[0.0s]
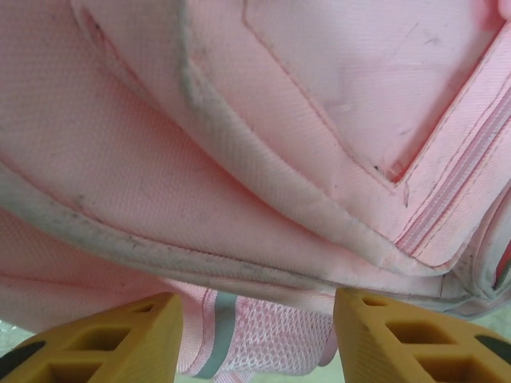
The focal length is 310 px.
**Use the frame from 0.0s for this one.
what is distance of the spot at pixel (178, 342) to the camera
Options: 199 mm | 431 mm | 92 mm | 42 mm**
92 mm

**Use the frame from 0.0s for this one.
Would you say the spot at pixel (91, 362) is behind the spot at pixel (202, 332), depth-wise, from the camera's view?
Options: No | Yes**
No

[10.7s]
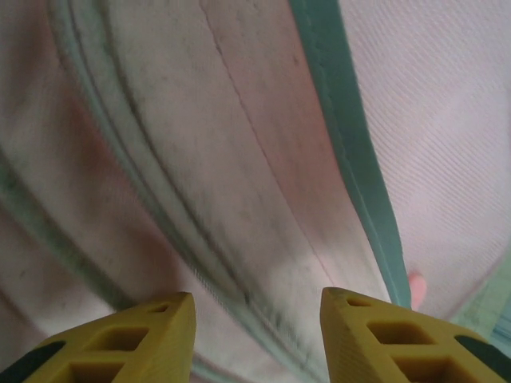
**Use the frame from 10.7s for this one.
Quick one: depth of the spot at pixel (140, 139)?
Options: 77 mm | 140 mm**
77 mm

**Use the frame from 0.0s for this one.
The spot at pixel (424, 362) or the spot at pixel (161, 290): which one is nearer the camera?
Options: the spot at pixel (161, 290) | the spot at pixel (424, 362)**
the spot at pixel (424, 362)

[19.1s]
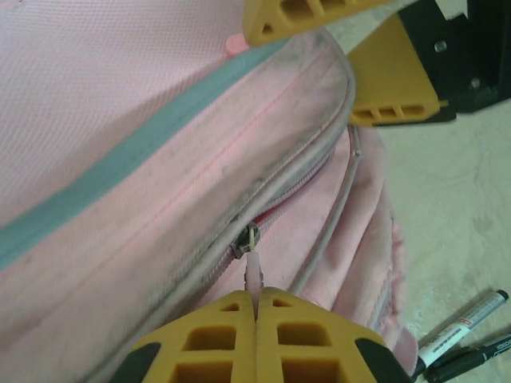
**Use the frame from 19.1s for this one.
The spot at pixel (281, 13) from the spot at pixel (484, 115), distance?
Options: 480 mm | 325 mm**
325 mm

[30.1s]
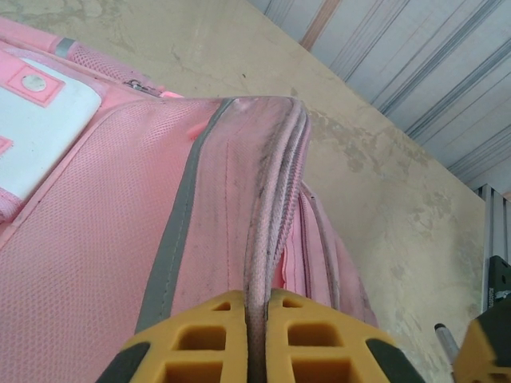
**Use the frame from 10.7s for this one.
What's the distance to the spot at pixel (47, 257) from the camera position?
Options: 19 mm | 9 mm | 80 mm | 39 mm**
80 mm

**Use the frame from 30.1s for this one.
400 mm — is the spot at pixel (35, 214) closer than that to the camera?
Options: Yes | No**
Yes

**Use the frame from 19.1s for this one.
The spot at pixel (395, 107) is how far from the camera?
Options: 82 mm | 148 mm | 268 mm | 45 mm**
148 mm

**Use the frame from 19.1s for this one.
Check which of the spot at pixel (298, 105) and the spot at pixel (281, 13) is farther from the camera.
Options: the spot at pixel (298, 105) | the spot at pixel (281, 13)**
the spot at pixel (298, 105)

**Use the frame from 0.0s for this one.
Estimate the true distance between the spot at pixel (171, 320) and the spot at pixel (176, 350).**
12 mm

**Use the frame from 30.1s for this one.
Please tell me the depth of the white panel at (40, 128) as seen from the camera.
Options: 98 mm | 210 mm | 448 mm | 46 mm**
210 mm

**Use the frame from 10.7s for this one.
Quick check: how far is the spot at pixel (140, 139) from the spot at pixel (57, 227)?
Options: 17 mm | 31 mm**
31 mm

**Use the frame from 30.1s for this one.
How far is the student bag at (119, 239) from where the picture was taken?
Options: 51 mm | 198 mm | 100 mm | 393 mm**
198 mm

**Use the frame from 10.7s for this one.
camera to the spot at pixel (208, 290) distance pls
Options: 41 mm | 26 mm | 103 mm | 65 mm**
103 mm

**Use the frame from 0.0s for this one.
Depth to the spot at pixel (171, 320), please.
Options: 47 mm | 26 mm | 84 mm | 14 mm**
84 mm

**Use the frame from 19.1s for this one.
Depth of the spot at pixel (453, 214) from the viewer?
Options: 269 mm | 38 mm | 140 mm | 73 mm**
269 mm

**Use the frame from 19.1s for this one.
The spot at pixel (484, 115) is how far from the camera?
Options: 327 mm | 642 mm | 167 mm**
327 mm

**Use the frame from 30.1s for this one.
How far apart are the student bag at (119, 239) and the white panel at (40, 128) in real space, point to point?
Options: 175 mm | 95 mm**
95 mm

